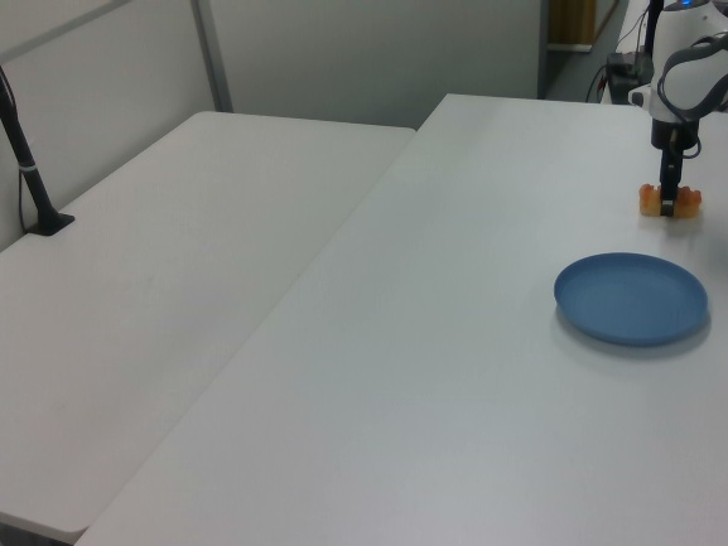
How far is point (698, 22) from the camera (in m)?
1.16
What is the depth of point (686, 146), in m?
1.28
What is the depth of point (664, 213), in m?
1.34
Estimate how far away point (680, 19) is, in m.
1.16
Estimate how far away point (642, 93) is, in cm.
129.2
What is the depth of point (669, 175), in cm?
128.2
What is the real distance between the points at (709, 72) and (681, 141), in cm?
21.5
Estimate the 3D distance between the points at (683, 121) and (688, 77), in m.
0.18
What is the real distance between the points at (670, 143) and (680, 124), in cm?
3.5
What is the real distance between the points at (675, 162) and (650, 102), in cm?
10.8
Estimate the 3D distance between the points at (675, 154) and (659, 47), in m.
0.18
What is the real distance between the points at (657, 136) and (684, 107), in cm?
17.3
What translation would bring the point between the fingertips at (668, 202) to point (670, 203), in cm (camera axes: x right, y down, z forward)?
-1.6, 1.0, -5.9
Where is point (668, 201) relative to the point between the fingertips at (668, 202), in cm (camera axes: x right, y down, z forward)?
-2.1, 0.6, -6.0
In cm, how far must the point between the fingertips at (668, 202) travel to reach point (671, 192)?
8.0
